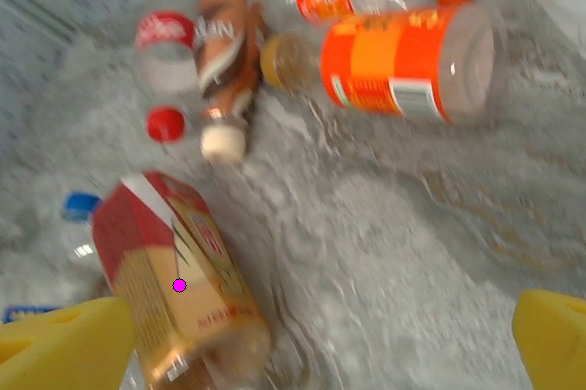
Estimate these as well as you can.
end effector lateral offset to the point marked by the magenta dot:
7 centimetres to the left.
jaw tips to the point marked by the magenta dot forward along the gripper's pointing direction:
9 centimetres.
